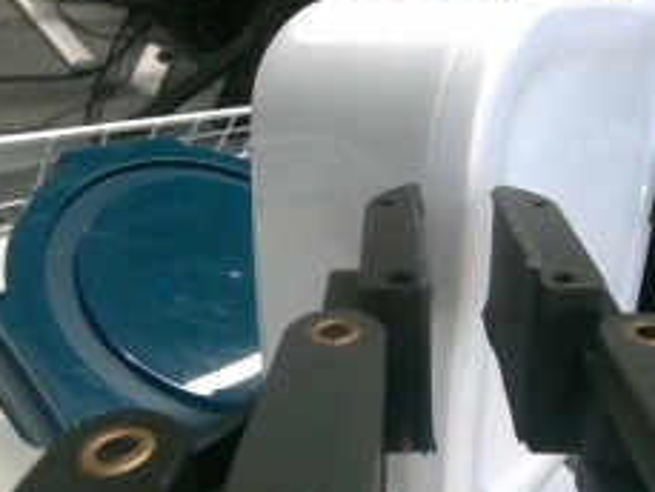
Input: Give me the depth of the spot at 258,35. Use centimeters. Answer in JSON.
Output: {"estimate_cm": 158.4}
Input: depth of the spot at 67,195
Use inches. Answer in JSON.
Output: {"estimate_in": 9.4}
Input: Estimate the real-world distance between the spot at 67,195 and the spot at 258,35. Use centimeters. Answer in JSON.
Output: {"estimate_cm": 143.9}
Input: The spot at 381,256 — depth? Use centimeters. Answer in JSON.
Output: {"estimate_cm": 8.9}
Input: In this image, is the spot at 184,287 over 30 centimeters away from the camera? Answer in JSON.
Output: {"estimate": false}
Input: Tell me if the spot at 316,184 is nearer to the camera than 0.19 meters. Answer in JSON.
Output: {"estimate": true}
